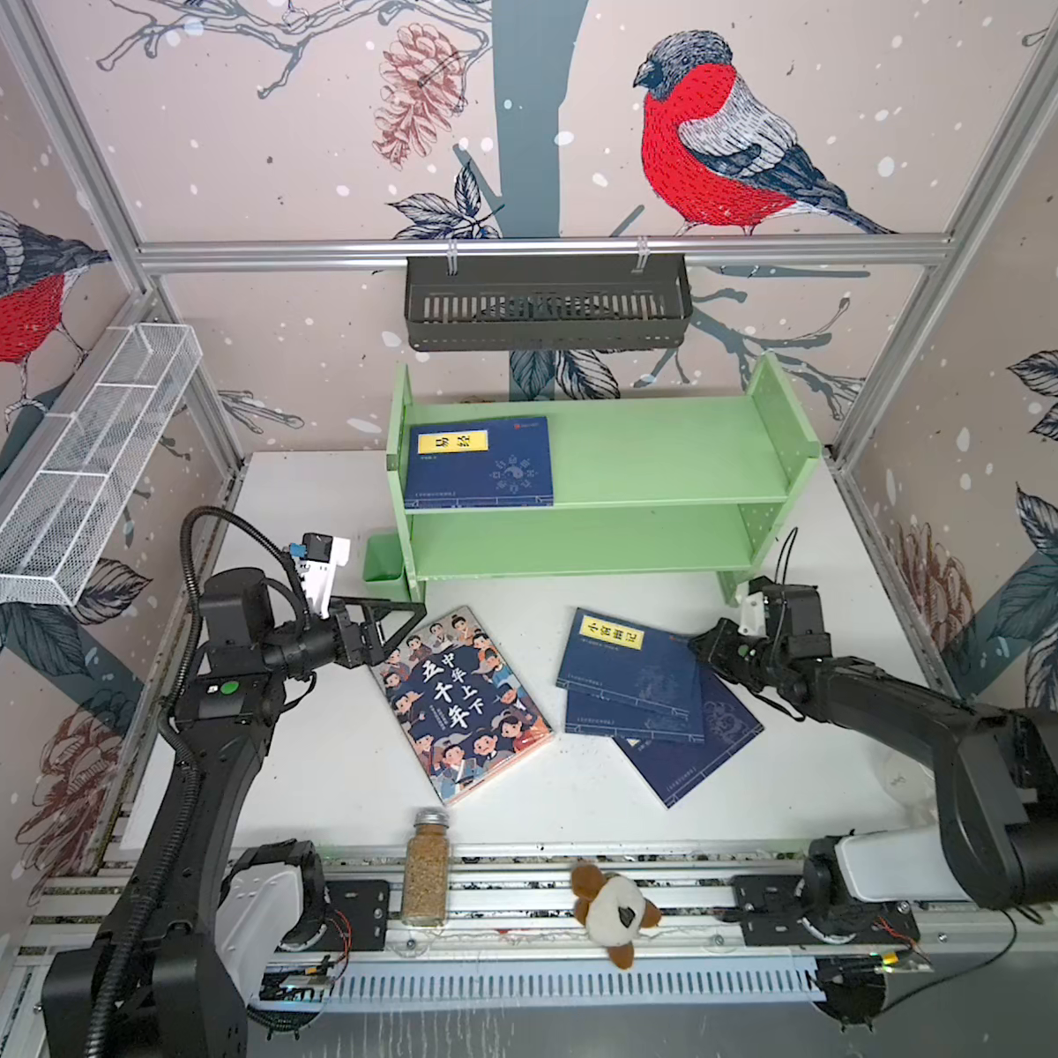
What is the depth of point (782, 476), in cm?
82.7
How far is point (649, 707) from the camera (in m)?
0.88
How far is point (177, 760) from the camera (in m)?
0.52
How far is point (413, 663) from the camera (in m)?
0.93
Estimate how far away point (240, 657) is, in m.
0.61
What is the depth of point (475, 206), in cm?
92.6
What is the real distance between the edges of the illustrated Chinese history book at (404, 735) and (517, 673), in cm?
17.6
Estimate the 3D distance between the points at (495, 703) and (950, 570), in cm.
71.1
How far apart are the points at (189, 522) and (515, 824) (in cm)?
54.0
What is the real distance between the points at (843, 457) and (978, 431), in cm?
32.5
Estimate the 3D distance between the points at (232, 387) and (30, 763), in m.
0.65
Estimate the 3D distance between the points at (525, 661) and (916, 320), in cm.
81.4
